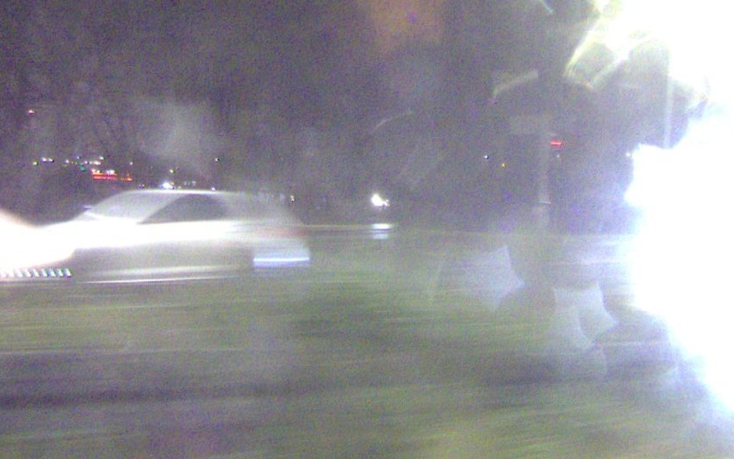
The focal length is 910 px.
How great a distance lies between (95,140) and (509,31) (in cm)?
1340

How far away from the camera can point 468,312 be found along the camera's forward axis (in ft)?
14.6

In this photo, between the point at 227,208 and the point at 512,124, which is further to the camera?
the point at 512,124

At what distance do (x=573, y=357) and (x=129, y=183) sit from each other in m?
13.4

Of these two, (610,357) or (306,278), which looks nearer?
(306,278)

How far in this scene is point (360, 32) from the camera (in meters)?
23.2

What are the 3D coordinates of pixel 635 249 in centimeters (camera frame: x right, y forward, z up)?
(677, 2330, -48)

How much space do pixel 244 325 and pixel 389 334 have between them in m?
0.72

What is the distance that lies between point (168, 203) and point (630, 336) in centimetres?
805

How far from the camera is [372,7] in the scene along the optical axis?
19.4m

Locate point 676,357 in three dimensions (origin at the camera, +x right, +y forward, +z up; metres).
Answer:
(1.74, 5.22, -0.69)

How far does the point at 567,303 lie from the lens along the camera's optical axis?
5057mm

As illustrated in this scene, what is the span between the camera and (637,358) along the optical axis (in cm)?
472

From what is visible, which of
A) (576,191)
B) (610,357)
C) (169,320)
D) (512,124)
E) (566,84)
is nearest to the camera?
(169,320)

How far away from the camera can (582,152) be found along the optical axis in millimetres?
28942

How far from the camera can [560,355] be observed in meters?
4.76

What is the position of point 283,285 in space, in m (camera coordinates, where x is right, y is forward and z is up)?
(-0.38, 4.10, -0.24)

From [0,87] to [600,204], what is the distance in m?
22.6

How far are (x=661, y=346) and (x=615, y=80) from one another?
4101 centimetres

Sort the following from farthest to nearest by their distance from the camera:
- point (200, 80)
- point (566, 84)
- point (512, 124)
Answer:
point (566, 84) → point (512, 124) → point (200, 80)

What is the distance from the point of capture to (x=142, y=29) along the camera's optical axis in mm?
20621

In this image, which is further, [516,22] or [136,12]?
[516,22]

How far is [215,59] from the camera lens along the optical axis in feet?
64.4
